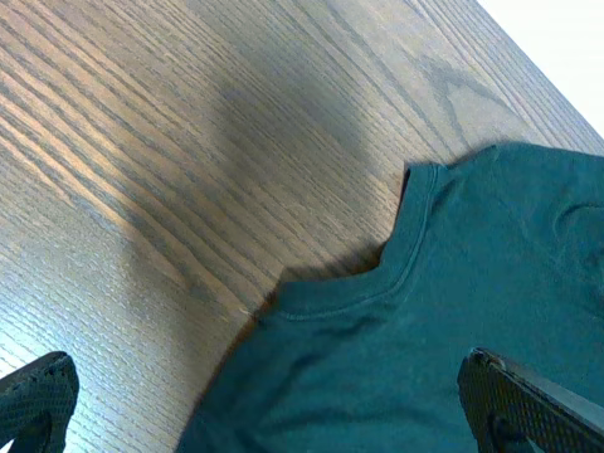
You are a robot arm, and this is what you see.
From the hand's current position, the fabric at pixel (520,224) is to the right.
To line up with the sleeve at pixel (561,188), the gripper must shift right.
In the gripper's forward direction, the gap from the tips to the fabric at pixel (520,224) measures 0.24 meters.
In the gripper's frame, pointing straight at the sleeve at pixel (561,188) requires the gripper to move down.
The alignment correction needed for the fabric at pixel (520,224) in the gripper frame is 0.21 meters to the right and 0.08 meters down.
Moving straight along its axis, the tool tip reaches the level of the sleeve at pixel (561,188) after 0.27 meters.
